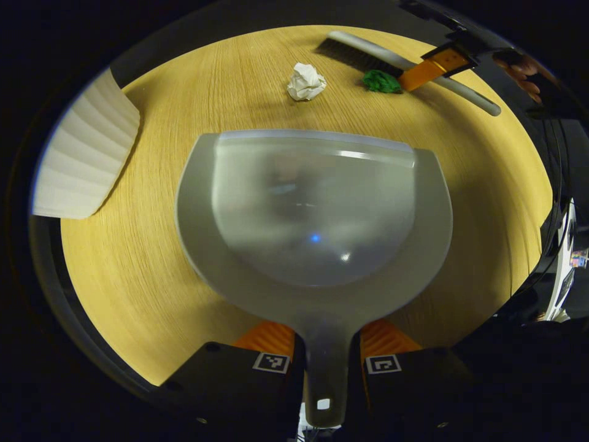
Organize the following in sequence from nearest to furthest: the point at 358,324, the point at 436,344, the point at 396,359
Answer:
the point at 396,359 < the point at 358,324 < the point at 436,344

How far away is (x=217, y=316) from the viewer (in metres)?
0.143

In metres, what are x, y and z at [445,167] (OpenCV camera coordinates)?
(0.163, -0.070, 0.161)

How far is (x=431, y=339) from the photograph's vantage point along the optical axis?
134 mm

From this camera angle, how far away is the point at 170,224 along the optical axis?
15.1 centimetres

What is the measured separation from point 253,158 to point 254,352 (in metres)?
0.152

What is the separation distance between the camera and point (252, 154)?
0.503 feet

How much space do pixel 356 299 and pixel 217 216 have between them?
0.124 m

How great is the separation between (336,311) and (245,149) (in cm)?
15.5

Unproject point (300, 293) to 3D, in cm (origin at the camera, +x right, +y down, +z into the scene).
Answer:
(0.3, 5.7, 12.8)

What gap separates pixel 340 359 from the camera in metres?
0.076

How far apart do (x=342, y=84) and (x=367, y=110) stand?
0.054 m

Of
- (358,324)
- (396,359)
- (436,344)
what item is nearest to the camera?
(396,359)

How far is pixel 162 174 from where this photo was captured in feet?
0.512

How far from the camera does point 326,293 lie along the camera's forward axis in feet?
0.415

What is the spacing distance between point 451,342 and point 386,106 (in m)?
0.332

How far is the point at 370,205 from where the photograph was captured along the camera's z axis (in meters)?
0.147

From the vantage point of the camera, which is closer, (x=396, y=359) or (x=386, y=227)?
(x=396, y=359)

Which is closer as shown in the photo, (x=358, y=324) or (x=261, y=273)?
(x=358, y=324)

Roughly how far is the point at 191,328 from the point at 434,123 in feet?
1.217

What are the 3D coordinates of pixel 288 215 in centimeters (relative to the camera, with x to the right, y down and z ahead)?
(-0.5, -0.5, 15.0)

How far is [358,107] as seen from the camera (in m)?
0.171
